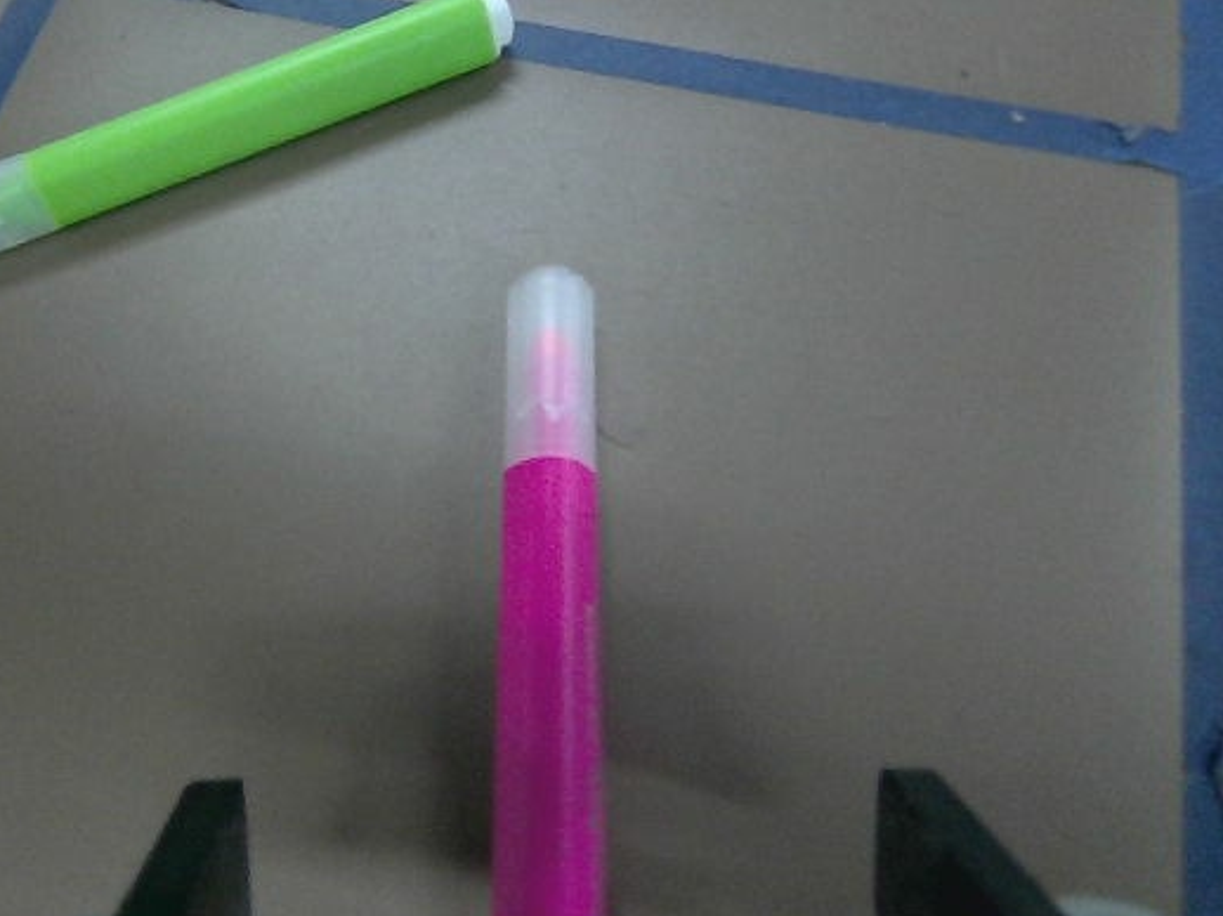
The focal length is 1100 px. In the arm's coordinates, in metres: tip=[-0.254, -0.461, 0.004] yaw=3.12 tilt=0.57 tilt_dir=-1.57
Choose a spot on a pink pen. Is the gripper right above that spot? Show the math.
Pink pen: pixel (551, 815)
Going straight down, the gripper lands at: (555, 808)
Error right in the image ≈ -0.001 m
Error up in the image ≈ -0.001 m
Image right, in the arm's axes = (cos(yaw), sin(yaw)) = (cos(3.12), sin(3.12)) = (-1.000, 0.022)
Image up, in the arm's axes = (-sin(yaw), cos(yaw)) = (-0.022, -1.000)
Move = error right * image right + error up * image up = -0.001 * (-1.000, 0.022) + (-0.001) * (-0.022, -1.000) = (0.001, 0.001) m
Goal = tip + move = (-0.254, -0.461) + (0.001, 0.001) = (-0.253, -0.460) m
Length of the move = sqrt(0.001^2 + 0.001^2) = 0.001 m
Lined up (within 0.02 m)? 0.001 < 0.02, so yes
